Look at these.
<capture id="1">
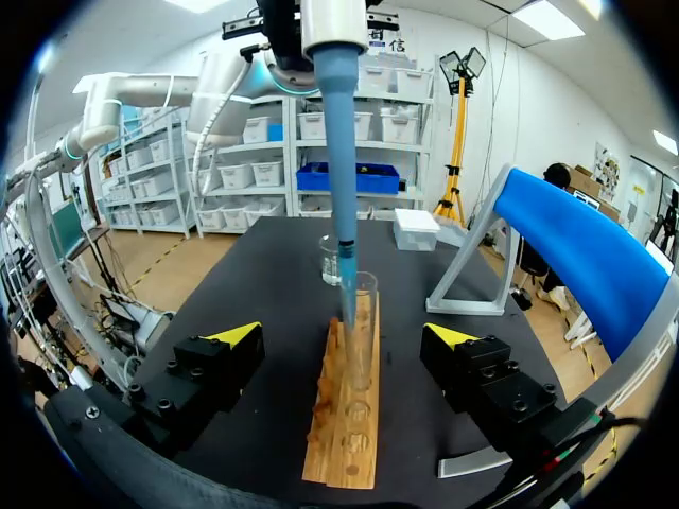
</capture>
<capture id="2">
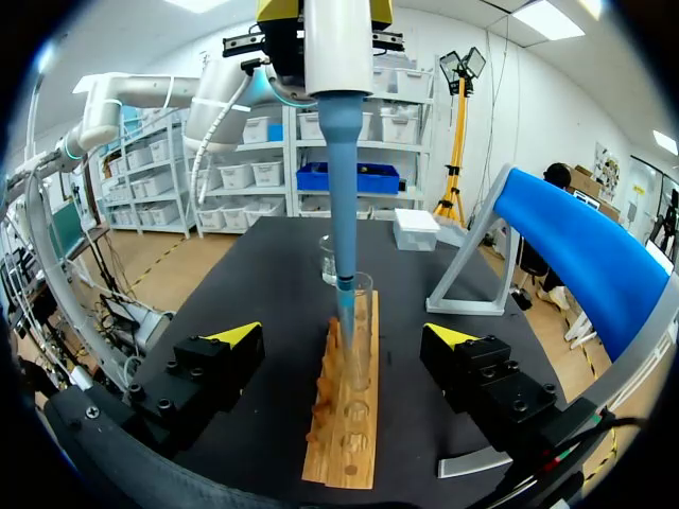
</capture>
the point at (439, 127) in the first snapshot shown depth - 1.9 m
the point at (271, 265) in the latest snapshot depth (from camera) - 0.5 m
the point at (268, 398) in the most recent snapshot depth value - 0.2 m
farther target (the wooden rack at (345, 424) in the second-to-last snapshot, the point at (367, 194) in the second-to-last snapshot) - the point at (367, 194) in the second-to-last snapshot
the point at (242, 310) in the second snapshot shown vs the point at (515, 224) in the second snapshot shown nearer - the point at (515, 224) in the second snapshot shown
